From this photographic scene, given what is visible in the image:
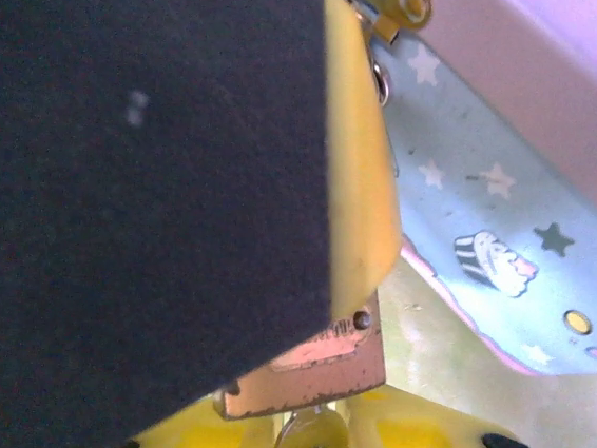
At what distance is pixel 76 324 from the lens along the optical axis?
0.027 metres

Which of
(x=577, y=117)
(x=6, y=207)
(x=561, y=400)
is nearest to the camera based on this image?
(x=6, y=207)

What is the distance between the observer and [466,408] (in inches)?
4.46

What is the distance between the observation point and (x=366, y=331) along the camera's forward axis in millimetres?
65

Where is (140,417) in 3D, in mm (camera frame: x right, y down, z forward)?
(-12, 14, 30)

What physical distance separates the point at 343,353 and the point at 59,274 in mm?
45

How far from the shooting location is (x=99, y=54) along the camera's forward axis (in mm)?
30

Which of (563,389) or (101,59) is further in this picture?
(563,389)

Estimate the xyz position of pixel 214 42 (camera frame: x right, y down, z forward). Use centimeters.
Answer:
(-0.7, -1.6, 3.6)

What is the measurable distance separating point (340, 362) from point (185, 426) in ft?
0.100

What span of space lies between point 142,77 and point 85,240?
1.3 centimetres

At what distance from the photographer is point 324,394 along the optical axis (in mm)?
62

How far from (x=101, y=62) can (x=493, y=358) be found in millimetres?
124

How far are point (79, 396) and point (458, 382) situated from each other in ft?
0.367

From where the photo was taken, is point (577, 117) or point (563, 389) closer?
point (577, 117)

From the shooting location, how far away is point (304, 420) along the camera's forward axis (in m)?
0.067

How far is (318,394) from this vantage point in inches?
2.42

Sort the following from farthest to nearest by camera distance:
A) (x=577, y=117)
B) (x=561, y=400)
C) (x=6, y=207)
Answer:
1. (x=561, y=400)
2. (x=577, y=117)
3. (x=6, y=207)

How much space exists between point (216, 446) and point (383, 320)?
6.3 centimetres

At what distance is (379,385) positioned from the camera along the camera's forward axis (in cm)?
6.6

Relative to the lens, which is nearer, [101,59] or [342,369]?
[101,59]

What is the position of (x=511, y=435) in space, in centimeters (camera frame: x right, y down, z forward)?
(3.3, 3.3, 6.3)

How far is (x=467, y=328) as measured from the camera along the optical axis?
12.1 centimetres
